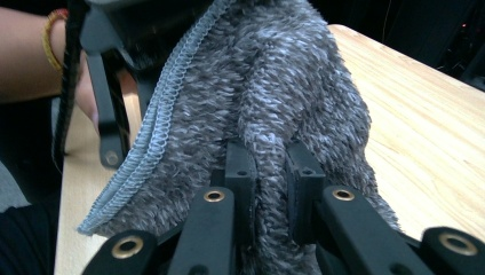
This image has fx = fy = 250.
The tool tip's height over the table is 127mm.
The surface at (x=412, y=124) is 0mm above the table.
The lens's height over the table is 209mm.
